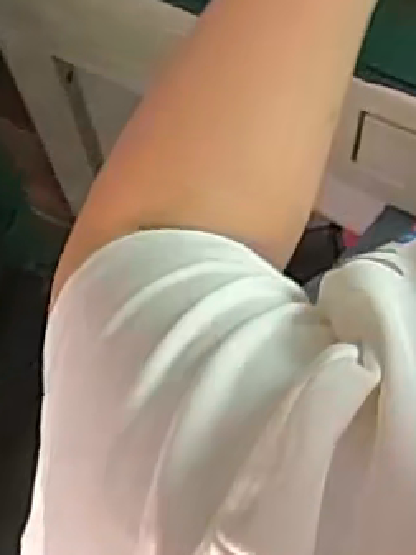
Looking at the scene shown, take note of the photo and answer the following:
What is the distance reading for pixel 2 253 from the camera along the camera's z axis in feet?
3.24

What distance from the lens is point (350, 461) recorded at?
0.18 metres

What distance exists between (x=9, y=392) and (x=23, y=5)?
1.724 feet

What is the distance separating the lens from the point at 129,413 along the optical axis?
0.25 meters

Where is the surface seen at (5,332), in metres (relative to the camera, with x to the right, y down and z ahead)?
(-0.214, 0.057, 1.047)

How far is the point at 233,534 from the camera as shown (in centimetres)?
17.4

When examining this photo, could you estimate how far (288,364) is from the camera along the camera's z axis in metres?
0.24

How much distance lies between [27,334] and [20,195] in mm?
175

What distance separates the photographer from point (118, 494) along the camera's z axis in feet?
0.74

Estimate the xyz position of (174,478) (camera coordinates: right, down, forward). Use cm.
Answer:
(-0.7, 4.2, 20.4)

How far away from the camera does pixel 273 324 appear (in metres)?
0.26

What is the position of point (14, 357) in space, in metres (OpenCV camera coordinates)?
(-0.207, 0.084, 1.057)

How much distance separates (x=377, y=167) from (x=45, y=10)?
251 millimetres

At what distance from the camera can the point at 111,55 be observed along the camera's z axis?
651mm

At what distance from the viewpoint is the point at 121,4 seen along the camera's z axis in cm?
57.4

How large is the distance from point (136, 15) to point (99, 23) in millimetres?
48
